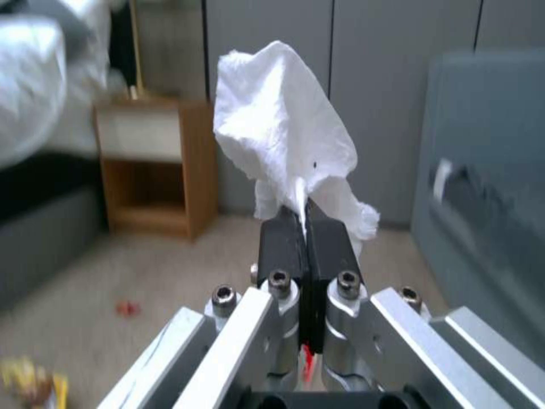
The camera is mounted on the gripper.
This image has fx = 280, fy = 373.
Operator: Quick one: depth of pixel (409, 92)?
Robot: About 123.2 cm from the camera.
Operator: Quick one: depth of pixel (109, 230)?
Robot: About 131.3 cm from the camera.
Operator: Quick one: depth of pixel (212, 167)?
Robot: About 146.5 cm from the camera.
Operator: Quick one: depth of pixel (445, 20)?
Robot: About 112.8 cm from the camera.
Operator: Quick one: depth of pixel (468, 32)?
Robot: About 112.3 cm from the camera.
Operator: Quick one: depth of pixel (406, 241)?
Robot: About 135.9 cm from the camera.
